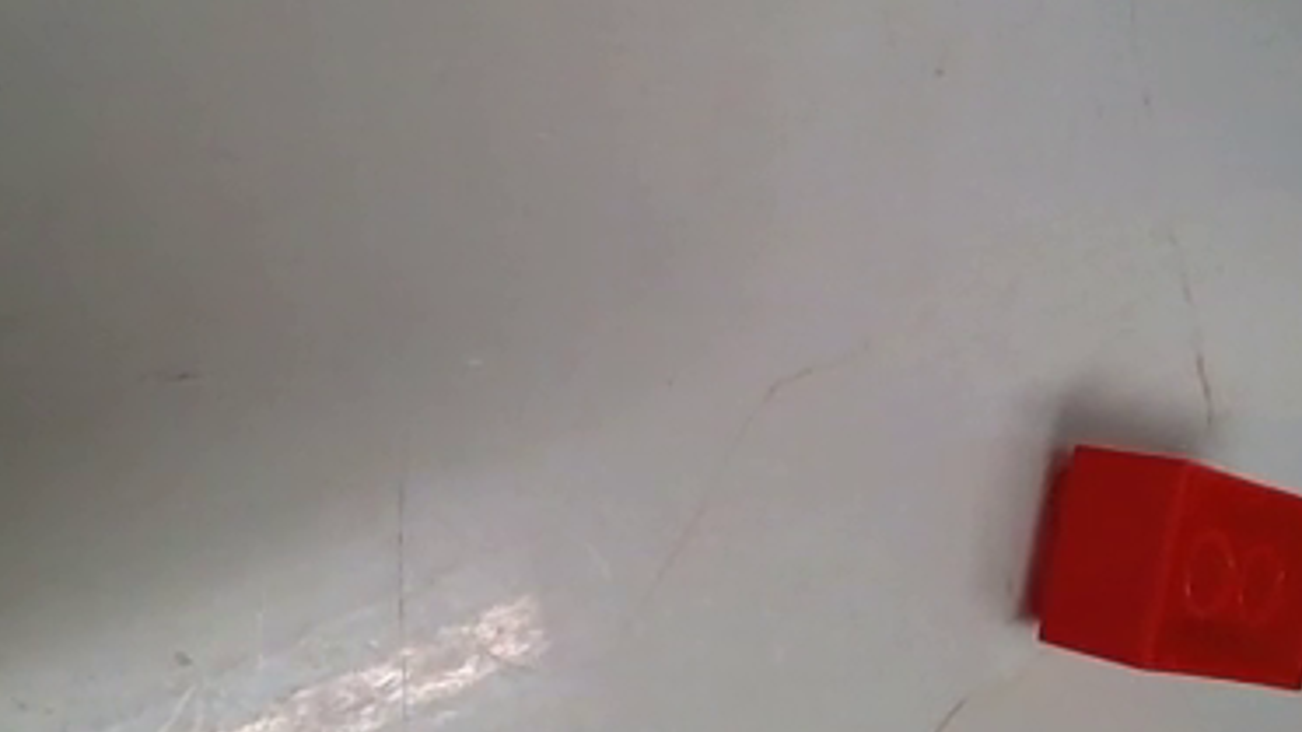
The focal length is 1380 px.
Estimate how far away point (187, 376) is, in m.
0.141
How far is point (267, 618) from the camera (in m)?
0.148
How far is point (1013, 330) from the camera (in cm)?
21.4
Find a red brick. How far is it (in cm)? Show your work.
Pixel: (1184, 569)
Opposite edges: (1160, 669), (1197, 462)
Apparent size = sqrt((1197 - 1160)^2 + (669 - 462)^2) = 210 px
True size: about 3.2 cm
Depth = focal length * true size / apparent size = 1380 * 3.2 / 210 = 21.0 cm
